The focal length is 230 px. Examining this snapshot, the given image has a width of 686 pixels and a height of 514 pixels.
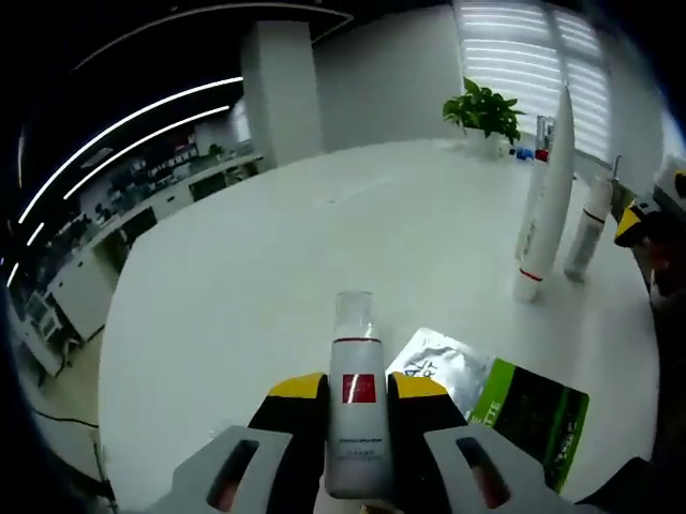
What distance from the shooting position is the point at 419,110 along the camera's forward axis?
2.049 meters

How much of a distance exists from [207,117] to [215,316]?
5.484 m

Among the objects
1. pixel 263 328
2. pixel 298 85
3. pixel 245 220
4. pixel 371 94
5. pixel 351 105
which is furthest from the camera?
pixel 351 105

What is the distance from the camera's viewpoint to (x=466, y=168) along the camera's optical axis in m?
0.566

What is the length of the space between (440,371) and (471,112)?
98.6 cm

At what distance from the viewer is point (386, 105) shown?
226.2cm

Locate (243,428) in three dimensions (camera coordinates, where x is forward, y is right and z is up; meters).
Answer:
(0.057, -0.038, -0.054)

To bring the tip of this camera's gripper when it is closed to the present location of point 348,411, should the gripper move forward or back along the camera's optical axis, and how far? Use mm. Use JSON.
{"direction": "back", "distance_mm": 40}

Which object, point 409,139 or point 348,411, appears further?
point 409,139

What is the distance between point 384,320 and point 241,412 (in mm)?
127

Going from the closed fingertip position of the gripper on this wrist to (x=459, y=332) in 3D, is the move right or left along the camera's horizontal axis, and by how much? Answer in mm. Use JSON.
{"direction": "right", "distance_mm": 81}

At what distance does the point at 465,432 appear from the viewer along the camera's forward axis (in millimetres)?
54

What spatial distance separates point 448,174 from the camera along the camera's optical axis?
50.8cm

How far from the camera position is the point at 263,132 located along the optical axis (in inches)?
82.78

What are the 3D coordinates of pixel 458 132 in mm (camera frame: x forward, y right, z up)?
(1918, 1119, 1490)

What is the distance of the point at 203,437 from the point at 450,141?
5.454ft

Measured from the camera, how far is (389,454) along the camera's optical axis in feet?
0.225

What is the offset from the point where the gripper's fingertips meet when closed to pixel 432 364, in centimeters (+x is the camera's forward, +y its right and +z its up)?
(1.0, 5.4, -1.1)

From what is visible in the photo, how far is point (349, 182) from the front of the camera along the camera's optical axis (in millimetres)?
493

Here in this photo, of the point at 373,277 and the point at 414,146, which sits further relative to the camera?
the point at 414,146

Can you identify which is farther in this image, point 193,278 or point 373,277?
point 193,278

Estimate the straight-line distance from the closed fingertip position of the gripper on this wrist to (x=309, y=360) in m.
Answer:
0.041

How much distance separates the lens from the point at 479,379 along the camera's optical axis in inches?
4.60

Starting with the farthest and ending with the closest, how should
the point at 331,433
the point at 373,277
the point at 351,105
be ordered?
the point at 351,105 → the point at 373,277 → the point at 331,433

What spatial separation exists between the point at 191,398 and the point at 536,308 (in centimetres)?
29.8

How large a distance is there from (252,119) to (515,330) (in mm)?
3075

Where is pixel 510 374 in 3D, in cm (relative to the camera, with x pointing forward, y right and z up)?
(11.3, 10.4, -6.9)
